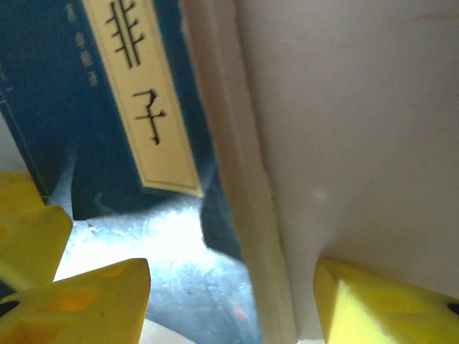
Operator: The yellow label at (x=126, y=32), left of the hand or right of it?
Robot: left
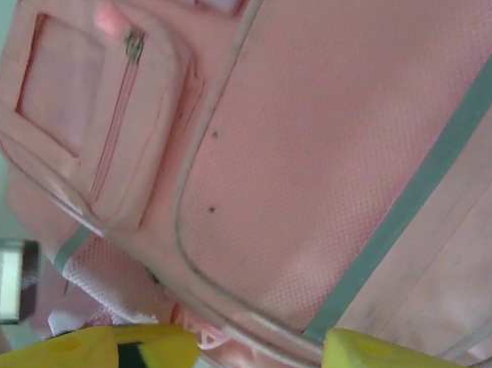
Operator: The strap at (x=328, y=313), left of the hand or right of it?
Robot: right
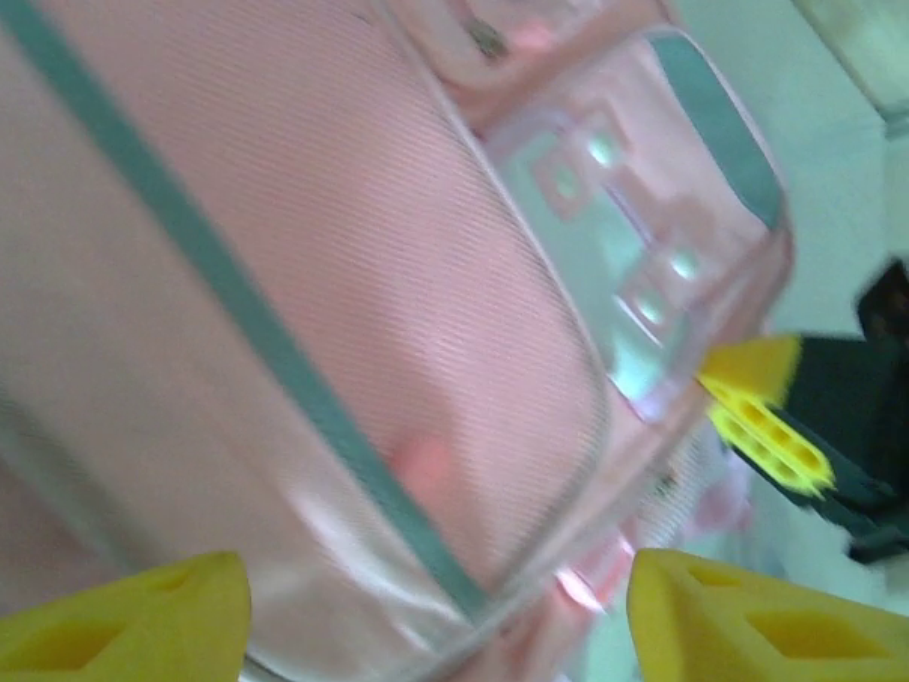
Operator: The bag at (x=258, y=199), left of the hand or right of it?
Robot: left
